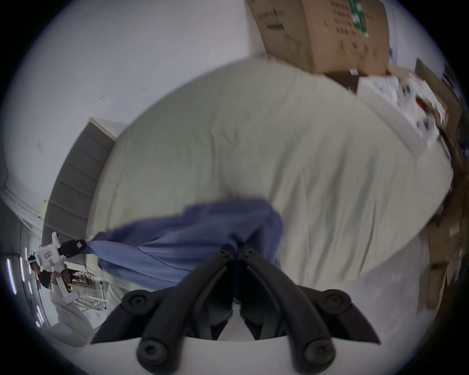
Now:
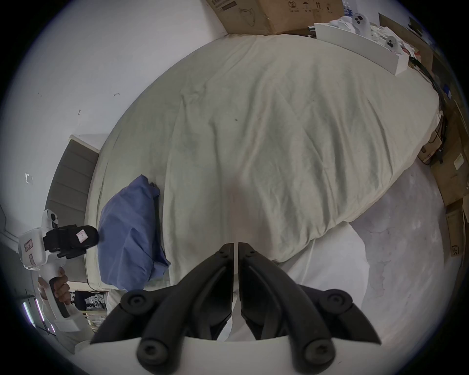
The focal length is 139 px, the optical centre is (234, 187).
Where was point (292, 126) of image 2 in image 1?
[301, 223]
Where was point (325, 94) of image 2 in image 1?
[340, 193]
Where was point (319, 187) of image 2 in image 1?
[302, 276]
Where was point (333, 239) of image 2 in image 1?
hidden
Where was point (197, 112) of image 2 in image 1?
[225, 169]
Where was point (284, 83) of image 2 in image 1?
[309, 168]
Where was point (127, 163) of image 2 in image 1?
[148, 184]
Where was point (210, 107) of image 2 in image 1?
[239, 169]
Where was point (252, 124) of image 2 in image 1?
[271, 210]
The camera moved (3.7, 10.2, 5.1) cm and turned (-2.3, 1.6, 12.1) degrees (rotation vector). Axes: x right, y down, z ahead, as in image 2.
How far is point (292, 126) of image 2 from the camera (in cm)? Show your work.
Match in image 1: (301, 223)
Lens distortion: too large to triangulate
Depth ≈ 15.2 cm
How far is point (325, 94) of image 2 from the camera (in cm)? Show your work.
Match in image 1: (340, 193)
Lens distortion: too large to triangulate
Depth ≈ 14.6 cm
